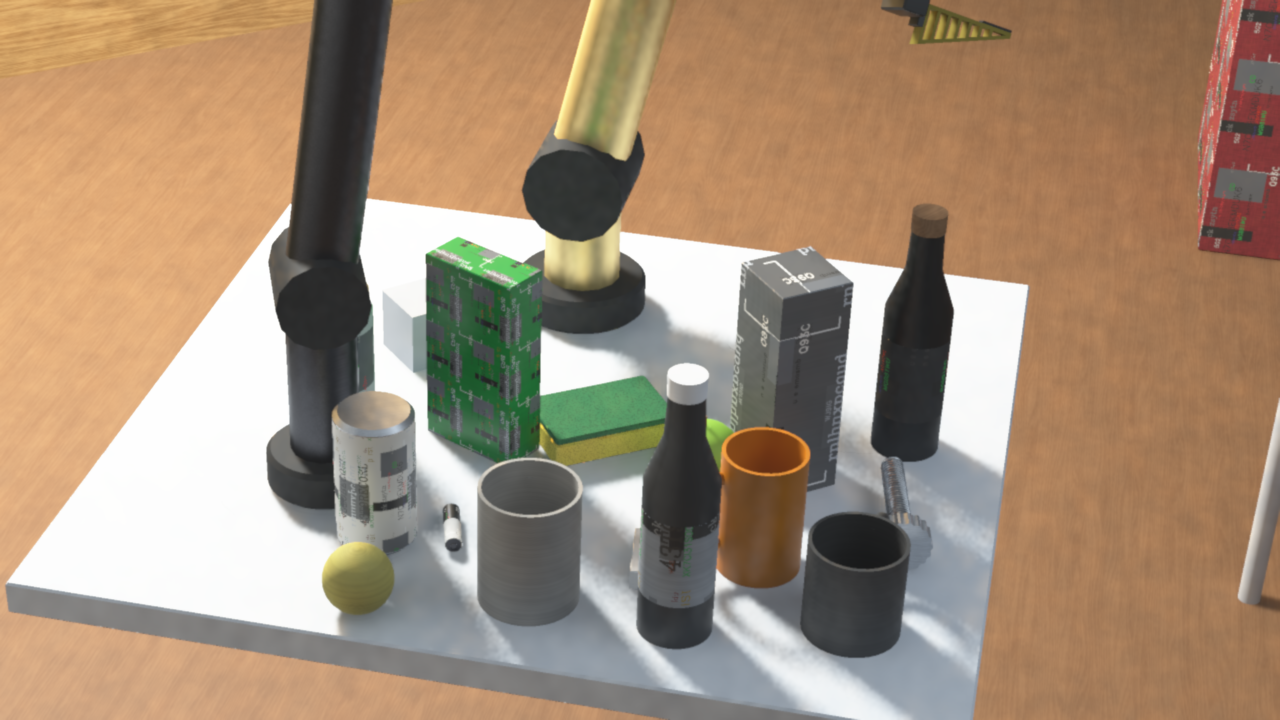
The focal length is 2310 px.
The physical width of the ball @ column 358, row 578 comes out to 0.06 m.
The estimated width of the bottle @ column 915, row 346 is 0.06 m.
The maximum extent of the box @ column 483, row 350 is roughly 0.19 m.
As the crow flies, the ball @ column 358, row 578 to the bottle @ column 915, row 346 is 0.52 m.
